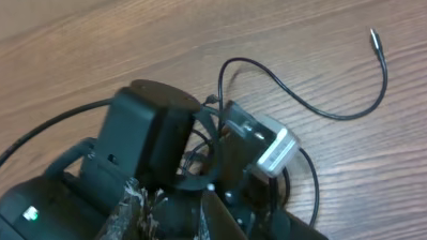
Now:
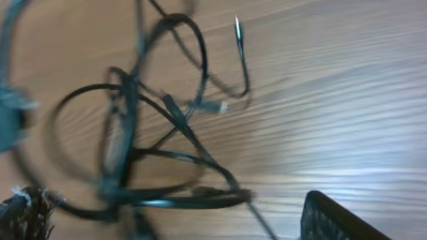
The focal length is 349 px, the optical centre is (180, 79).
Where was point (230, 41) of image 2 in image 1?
hidden
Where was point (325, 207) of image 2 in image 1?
on the gripper
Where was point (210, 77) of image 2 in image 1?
hidden
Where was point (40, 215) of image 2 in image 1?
on the gripper
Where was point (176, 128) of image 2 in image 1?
hidden
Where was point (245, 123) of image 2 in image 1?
hidden
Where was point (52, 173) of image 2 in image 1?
out of view
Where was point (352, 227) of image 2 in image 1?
on the gripper
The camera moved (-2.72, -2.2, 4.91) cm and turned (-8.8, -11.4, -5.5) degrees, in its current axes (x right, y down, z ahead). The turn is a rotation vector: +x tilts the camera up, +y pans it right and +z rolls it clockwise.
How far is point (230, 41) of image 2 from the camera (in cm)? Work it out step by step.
In image 1: hidden, so can't triangulate
Estimated depth ~ 50.8 cm
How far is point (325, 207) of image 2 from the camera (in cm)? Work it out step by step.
In image 1: it moves with the camera, so can't triangulate
Estimated depth ~ 8.2 cm
